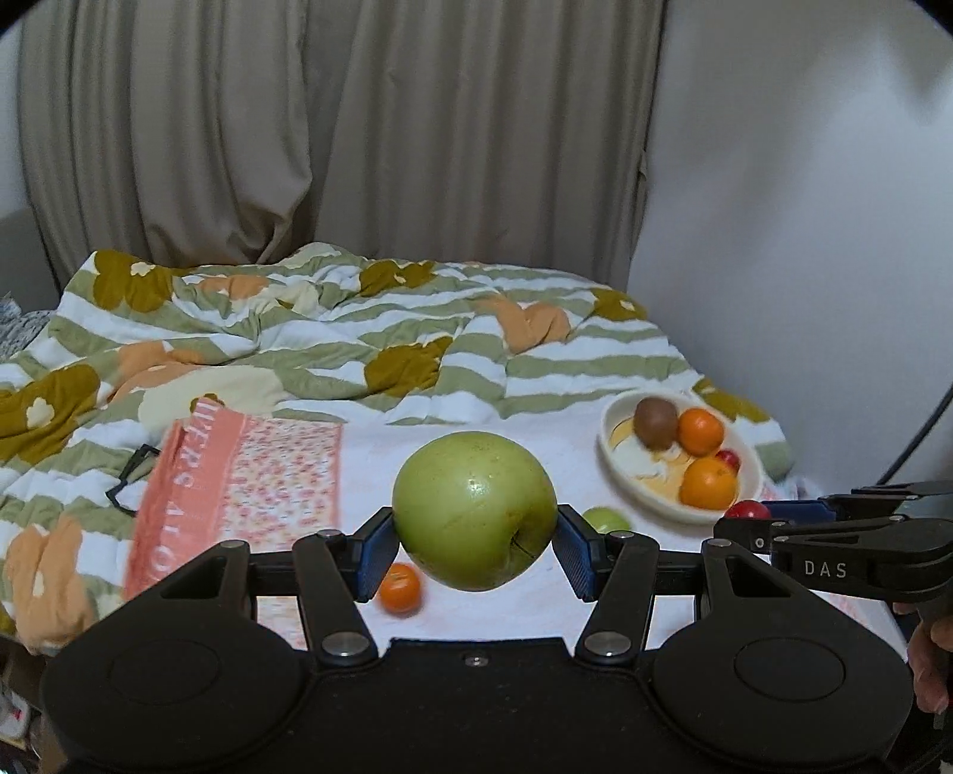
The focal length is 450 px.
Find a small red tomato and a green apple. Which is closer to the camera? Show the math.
Small red tomato: pixel (746, 509), depth ≈ 21.1 cm
Green apple: pixel (475, 501), depth ≈ 12.4 cm
Comparison: 12.4 < 21.1
Answer: green apple
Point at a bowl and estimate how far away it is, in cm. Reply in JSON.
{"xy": [620, 412], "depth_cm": 49.0}
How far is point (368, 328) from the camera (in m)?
0.964
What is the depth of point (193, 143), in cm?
90.2
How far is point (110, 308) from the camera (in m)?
0.759
